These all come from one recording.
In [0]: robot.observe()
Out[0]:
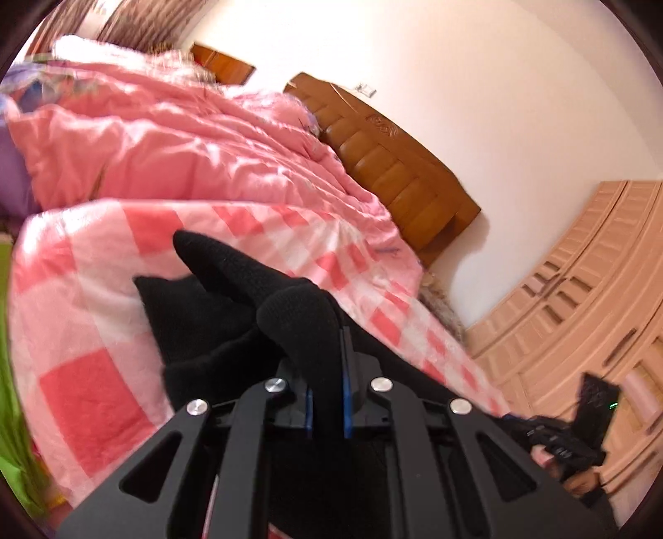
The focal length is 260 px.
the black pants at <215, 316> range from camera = 16.3 cm
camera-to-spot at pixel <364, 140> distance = 160.1 cm
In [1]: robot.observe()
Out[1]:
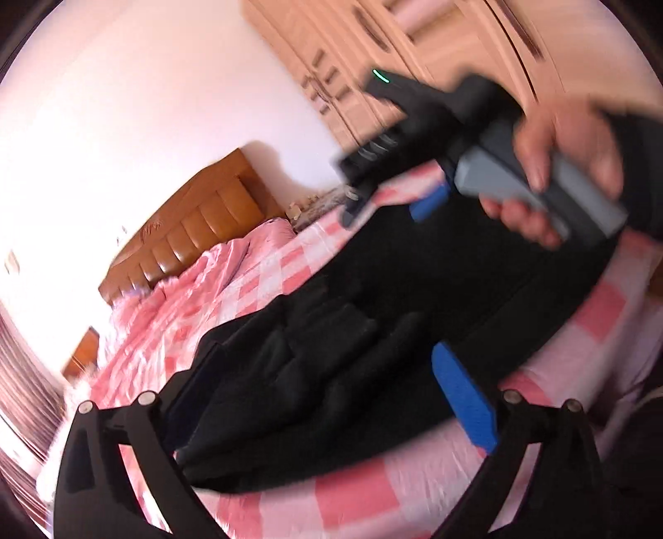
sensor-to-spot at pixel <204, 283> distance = 106.4 cm
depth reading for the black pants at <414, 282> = 25.5 cm
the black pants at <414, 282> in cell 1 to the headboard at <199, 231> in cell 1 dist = 172.1 cm
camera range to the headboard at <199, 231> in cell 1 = 161.7 cm
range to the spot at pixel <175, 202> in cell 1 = 156.0 cm
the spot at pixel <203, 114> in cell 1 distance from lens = 143.9 cm
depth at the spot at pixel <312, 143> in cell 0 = 116.5 cm
